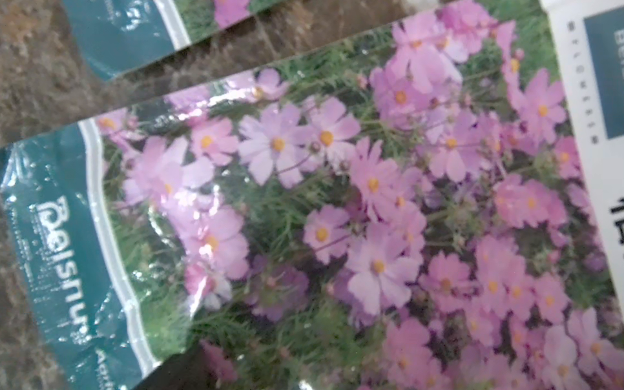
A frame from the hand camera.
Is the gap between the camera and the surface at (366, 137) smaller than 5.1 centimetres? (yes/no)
no
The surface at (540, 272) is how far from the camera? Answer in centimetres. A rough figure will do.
9 centimetres
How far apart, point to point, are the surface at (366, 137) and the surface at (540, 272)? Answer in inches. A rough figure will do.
2 inches
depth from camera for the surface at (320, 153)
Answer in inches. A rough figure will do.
4 inches
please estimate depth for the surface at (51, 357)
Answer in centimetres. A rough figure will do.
13 centimetres
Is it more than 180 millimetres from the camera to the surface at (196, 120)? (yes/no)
no
